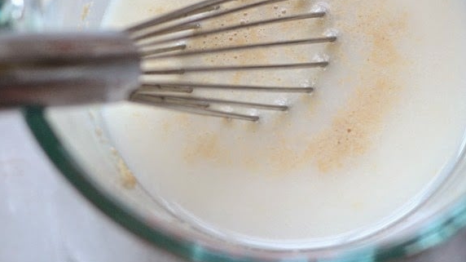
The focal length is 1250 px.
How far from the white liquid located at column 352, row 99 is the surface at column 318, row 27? 2.1 centimeters
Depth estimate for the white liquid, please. Roughly 31.3 centimeters.
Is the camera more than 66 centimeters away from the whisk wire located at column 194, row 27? no
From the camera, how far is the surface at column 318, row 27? It's about 31.9 centimeters away.
